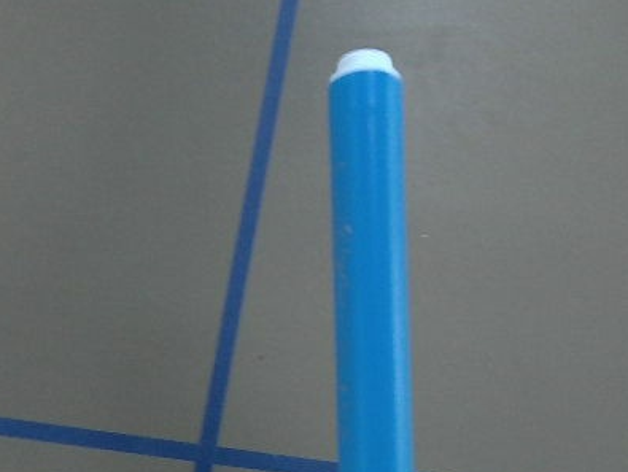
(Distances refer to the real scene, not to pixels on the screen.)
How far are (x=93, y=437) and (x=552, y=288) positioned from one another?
11.11 inches

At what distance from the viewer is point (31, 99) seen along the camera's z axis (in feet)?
1.433

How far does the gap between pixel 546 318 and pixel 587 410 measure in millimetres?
62

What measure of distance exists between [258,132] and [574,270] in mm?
208

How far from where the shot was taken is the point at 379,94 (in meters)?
0.146

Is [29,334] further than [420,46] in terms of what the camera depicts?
No

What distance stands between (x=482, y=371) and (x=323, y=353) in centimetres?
9.6

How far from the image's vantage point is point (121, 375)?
1.392 feet

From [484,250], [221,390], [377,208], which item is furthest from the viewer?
[484,250]

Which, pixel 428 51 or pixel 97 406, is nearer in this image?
pixel 97 406

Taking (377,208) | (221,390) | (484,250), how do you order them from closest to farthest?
(377,208)
(221,390)
(484,250)

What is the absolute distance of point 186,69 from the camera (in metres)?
0.447

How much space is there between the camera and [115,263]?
43.0 centimetres

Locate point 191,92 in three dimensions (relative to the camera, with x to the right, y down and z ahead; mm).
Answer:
(-73, -85, 445)

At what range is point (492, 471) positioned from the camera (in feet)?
1.415

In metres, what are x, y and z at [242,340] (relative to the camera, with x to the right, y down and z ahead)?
(-0.041, 0.061, 0.422)

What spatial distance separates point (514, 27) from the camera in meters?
0.464

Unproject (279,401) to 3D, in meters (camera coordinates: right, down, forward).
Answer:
(-0.021, 0.098, 0.430)

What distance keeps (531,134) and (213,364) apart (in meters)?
0.237

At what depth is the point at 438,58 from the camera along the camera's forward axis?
456 mm

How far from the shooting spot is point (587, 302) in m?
0.444

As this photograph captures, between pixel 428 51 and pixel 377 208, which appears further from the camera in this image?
pixel 428 51

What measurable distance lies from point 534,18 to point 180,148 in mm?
233
